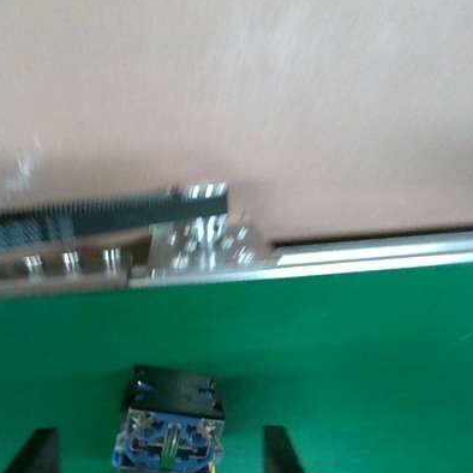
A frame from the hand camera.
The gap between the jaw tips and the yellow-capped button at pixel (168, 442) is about 4 mm.
